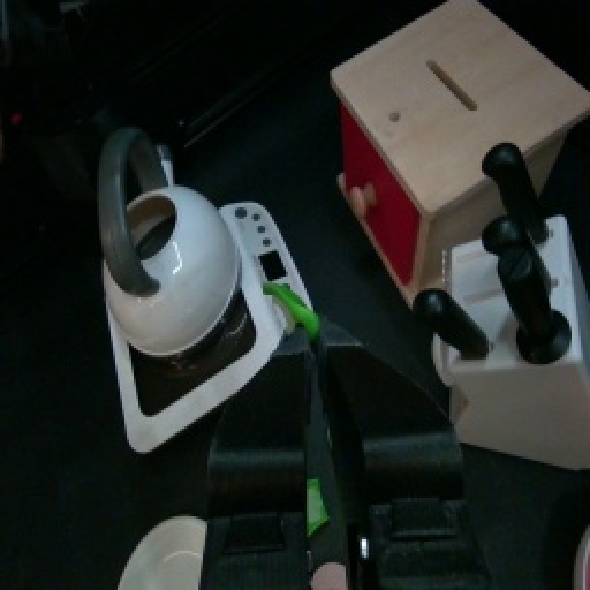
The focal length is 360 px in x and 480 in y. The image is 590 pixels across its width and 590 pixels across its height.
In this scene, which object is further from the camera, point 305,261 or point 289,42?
point 289,42

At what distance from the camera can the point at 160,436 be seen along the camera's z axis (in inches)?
11.86

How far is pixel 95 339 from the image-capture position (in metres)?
0.40

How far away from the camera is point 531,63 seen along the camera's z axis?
301 millimetres

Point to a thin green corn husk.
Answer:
(296, 314)

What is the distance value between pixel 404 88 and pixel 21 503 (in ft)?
1.46

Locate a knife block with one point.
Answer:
(517, 406)

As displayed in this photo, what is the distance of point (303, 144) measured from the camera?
0.48m

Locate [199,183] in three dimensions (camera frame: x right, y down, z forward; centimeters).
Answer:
(-12.7, -11.3, 48.3)

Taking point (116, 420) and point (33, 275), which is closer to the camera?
point (116, 420)

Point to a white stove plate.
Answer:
(220, 369)

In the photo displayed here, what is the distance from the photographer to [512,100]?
11.26 inches

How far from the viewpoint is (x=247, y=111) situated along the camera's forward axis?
0.54 m

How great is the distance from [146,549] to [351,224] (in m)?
0.30

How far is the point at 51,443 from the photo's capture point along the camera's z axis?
352mm

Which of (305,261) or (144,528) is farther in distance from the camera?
(305,261)

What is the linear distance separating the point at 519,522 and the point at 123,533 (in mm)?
307

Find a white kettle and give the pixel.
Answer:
(167, 254)

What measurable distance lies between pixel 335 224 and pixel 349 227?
1.6cm

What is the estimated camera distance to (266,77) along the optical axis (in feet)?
1.83

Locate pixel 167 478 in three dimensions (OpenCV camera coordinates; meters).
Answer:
(-0.111, 0.119, 0.315)
